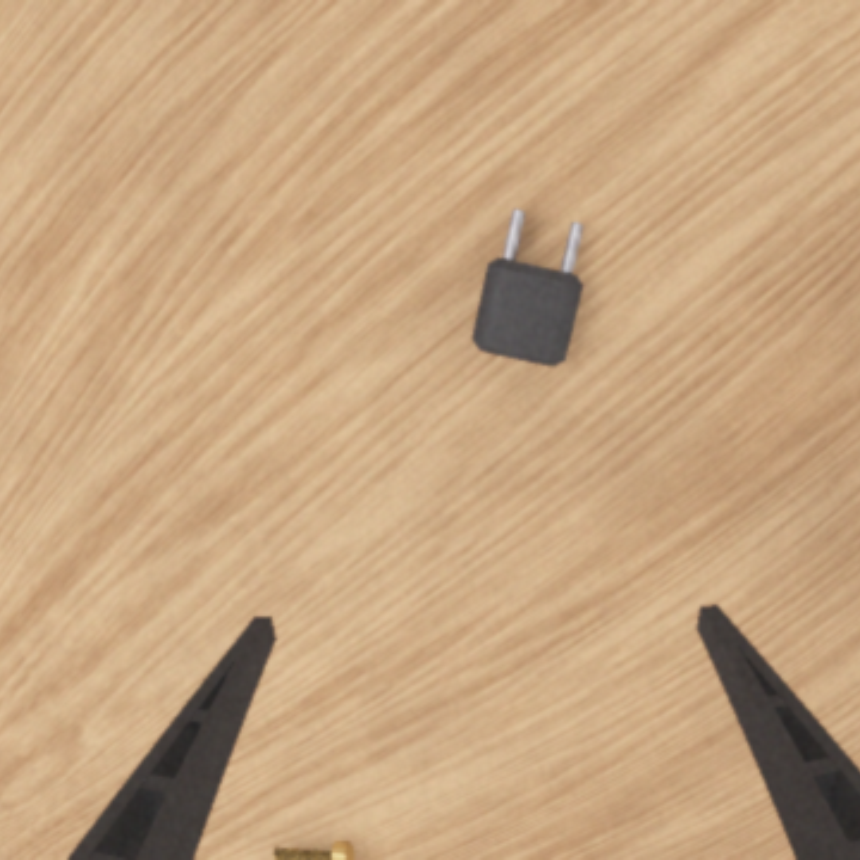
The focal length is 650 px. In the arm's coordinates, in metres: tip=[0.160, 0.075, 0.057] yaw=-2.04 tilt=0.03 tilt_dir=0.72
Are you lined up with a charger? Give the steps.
Charger: pixel (529, 302)
Where the gripper would land: (489, 411)
Gap right in the picture ≈ 0.013 m
Gap up in the picture ≈ 0.040 m
Picture right, in the arm's axes = (cos(yaw), sin(yaw)) = (cos(-2.04), sin(-2.04)) = (-0.452, -0.892)
Picture up, in the arm's axes = (-sin(yaw), cos(yaw)) = (0.892, -0.452)
Move = gap right × picture right + gap up × picture up = 0.013 × (-0.452, -0.892) + 0.040 × (0.892, -0.452) = (0.030, -0.030) m
Goal = tip + move = (0.160, 0.075) + (0.030, -0.030) = (0.190, 0.045) m
Distance to move = √(0.030² + (-0.030)²) = 0.042 m
Lined up (within 0.02 m)? 0.042 ≥ 0.02, so no
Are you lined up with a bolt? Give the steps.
Bolt: pixel (306, 854)
Where the gripper would land: (489, 411)
Gap right in the picture ≈ -0.105 m
Gap up in the picture ≈ -0.245 m
Picture right, in the arm's axes = (cos(yaw), sin(yaw)) = (cos(-2.04), sin(-2.04)) = (-0.452, -0.892)
Picture up, in the arm's axes = (-sin(yaw), cos(yaw)) = (0.892, -0.452)
Move = gap right × picture right + gap up × picture up = -0.105 × (-0.452, -0.892) + (-0.245) × (0.892, -0.452) = (-0.171, 0.204) m
Goal = tip + move = (0.160, 0.075) + (-0.171, 0.204) = (-0.011, 0.279) m
Distance to move = √((-0.171)² + 0.204²) = 0.266 m
Lined up (within 0.02 m)? 0.266 ≥ 0.02, so no
